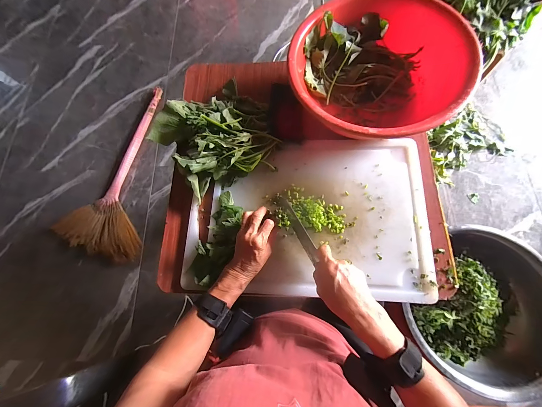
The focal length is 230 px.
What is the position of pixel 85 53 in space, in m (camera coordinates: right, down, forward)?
(-0.883, -0.714, 1.098)

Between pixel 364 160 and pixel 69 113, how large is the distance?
1227 millimetres

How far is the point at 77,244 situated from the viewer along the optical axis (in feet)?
2.862

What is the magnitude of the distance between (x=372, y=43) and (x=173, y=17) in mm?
1220

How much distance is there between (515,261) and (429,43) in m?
0.529

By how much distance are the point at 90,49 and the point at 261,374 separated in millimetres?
1524

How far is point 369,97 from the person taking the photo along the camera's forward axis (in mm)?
536

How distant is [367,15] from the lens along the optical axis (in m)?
0.513

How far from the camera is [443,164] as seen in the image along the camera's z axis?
3.009ft

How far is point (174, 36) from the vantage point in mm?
1196

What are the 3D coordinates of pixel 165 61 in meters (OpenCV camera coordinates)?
(-0.525, -0.707, 1.151)

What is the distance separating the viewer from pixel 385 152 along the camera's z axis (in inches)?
19.59

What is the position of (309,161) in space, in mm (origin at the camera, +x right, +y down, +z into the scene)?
(86, -92, 508)

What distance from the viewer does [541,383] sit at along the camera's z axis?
1.431ft

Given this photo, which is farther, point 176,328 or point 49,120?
point 49,120

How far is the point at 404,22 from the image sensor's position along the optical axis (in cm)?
49.7

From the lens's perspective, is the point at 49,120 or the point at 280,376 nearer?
the point at 280,376

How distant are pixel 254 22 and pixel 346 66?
0.982 meters

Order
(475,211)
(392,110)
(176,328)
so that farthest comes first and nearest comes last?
(475,211), (392,110), (176,328)

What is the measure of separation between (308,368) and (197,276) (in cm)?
24.6

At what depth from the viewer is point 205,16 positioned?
4.103 feet

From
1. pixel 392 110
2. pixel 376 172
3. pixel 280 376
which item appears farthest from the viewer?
pixel 392 110

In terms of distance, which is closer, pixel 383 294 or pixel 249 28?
pixel 383 294
